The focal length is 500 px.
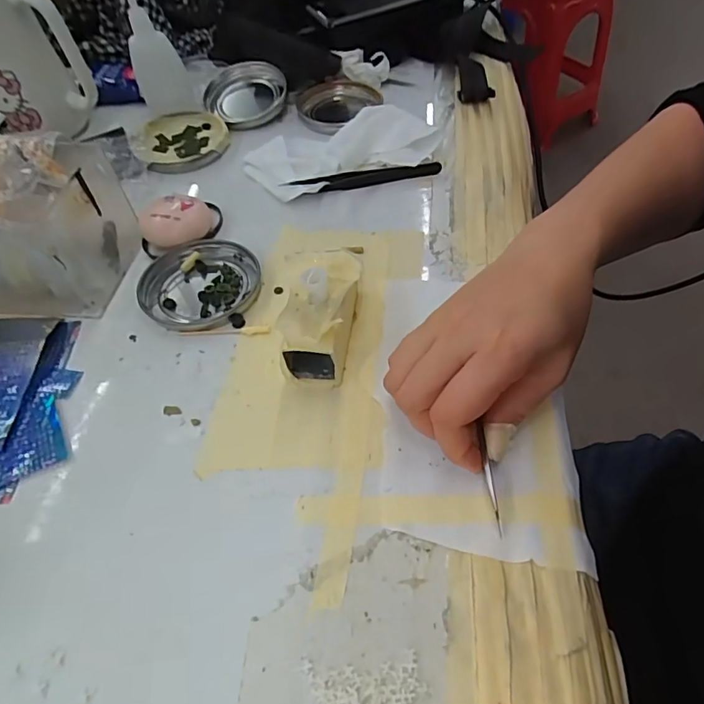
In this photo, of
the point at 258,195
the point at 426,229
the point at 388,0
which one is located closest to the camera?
the point at 426,229

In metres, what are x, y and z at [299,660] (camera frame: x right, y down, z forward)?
(-0.023, 0.134, 0.209)

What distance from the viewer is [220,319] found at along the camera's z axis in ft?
1.10

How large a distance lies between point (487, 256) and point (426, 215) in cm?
6.5

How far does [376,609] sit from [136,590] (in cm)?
11.4

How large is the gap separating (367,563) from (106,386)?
0.19 metres

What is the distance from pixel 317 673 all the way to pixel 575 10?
197.8 cm

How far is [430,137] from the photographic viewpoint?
16.73 inches

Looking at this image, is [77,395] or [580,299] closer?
[580,299]

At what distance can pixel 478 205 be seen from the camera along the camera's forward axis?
0.38 m

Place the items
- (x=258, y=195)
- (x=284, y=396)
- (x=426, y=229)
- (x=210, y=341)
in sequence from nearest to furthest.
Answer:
(x=284, y=396) → (x=210, y=341) → (x=426, y=229) → (x=258, y=195)

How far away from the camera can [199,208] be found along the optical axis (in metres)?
0.39

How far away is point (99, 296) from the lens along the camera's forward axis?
0.36 m

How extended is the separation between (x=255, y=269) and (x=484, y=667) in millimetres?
284

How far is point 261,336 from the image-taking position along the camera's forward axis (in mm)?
326

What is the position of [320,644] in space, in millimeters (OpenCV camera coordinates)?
(-14, 129, 212)

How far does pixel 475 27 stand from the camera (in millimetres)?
538

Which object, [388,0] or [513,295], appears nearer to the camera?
[513,295]

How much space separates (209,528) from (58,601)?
7.2 centimetres

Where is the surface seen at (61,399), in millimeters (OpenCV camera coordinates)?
(-170, 29, 314)

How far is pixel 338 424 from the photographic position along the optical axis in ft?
0.92

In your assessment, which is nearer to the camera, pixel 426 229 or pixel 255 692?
pixel 255 692

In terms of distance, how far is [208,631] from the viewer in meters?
0.22
